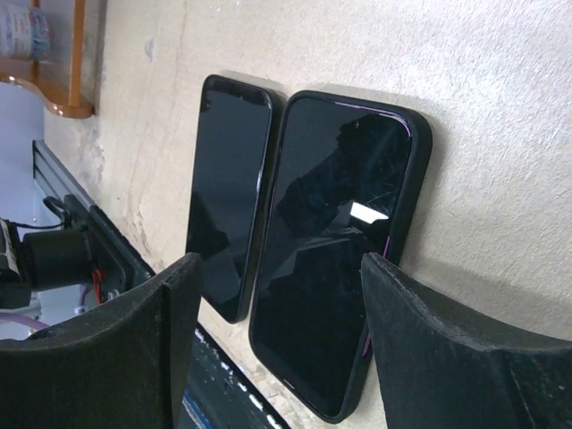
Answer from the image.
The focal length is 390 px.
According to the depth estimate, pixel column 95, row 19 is 37.8 cm from the camera.
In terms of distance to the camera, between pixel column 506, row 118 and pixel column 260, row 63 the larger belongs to pixel column 260, row 63.
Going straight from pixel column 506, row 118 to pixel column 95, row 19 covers 39.2 cm.
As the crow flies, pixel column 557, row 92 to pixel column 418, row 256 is 7.3 cm.
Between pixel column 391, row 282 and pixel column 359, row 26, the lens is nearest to pixel column 391, row 282.
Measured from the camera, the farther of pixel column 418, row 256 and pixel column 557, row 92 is pixel column 418, row 256.
